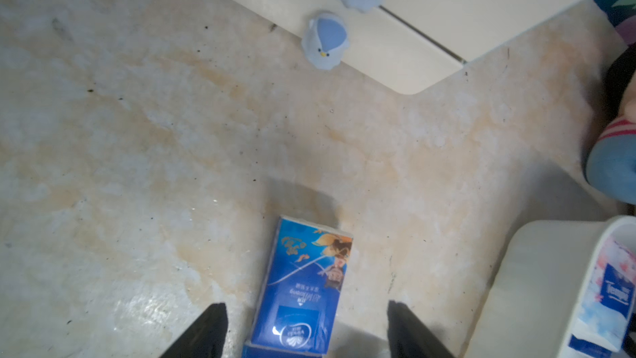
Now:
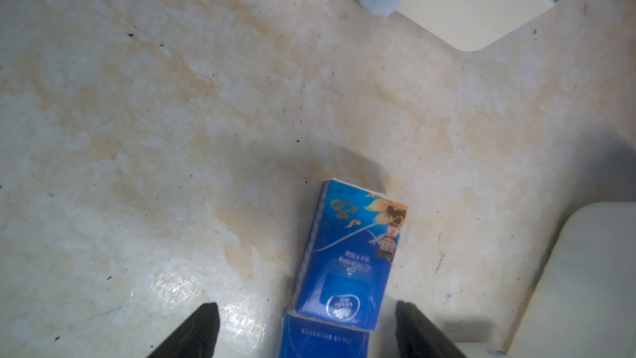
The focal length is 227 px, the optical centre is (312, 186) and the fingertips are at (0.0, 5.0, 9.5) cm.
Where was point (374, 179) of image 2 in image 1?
[327, 211]
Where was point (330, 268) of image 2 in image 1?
[282, 300]
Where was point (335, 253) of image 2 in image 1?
[287, 286]
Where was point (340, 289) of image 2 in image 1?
[292, 319]
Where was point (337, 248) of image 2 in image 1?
[288, 281]
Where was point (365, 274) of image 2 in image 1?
[315, 303]
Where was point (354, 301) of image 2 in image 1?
[305, 328]
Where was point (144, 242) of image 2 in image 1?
[105, 284]
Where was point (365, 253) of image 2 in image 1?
[314, 284]
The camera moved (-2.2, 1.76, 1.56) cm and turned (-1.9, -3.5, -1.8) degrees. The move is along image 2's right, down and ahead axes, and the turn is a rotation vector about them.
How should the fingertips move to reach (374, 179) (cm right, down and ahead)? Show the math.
In image 1: (327, 211)
Lens distortion: small
With the camera's turn undone = (327, 211) rotated by (1.9, 3.5, 1.8) degrees = (340, 204)
Shift in x = 340 - 374 = -34 px
Pixels from centre = 340 - 312 = 28 px
Depth = (focal length · move right - pixels from centre · move ahead) / shift = (227 · (-2.2) - 28 · 1.56) / (-34) = (-499.4 - 43.68) / (-34) = -543.08 / (-34) = 16.0 cm
Right of the camera = (x - centre x) · depth / focal length = (374 - 312) · 16.0 / 227 = 4.4 cm
Down from the camera = (y - centre y) · depth / focal length = (179 - 186) · 16.0 / 227 = -0.5 cm
From the fingertips = (right, down, depth) - fingertips = (4.4, -0.5, 16.0) - (0.0, 5.0, 9.5) = (4.4, -5.5, 6.5) cm
If I closed now, would that point be between the fingertips? no
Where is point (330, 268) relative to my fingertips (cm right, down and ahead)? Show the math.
In image 1: (282, 300)
Lens distortion: small
With the camera's turn undone = (282, 300) rotated by (1.9, 3.5, 1.8) degrees = (293, 289)
Shift in x = 293 - 330 = -37 px
Pixels from centre = 293 - 312 = -19 px
Depth = (focal length · move right - pixels from centre · move ahead) / shift = (227 · (-2.2) - (-19) · 1.56) / (-37) = (-499.4 - (-29.64)) / (-37) = -469.76 / (-37) = 12.7 cm
Right of the camera ≈ 1.0 cm
Down from the camera ≈ 4.3 cm
From the fingertips = (right, down, depth) - fingertips = (1.0, 4.3, 12.7) - (0.0, 5.0, 9.5) = (1.0, -0.7, 3.2) cm
If I closed now, would that point be between the fingertips? no
